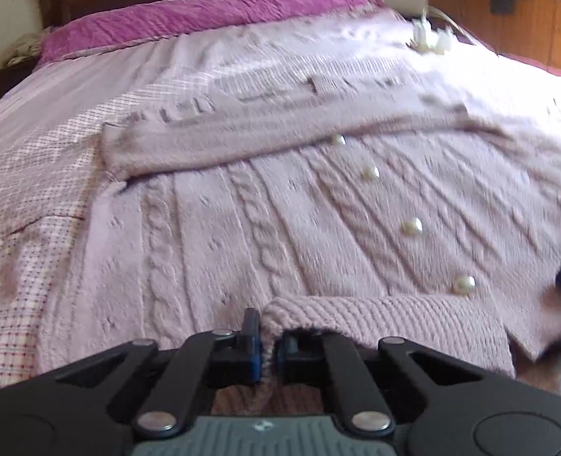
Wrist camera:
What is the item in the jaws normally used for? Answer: It is normally worn on the upper body to keep warm.
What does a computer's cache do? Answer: It keeps frequently used data close at hand so it can be reached faster.
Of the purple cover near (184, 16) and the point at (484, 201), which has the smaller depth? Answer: point at (484, 201)
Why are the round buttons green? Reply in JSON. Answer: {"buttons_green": false, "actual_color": "pearly white"}
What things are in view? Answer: There is a pale pink knitted garment, checked bedding, bright magenta fabric and a small white object at the back.
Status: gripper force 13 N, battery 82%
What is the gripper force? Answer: The gripper force is 13 N.
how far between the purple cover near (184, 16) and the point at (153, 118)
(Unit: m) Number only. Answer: 1.26
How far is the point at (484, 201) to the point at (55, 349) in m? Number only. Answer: 0.33
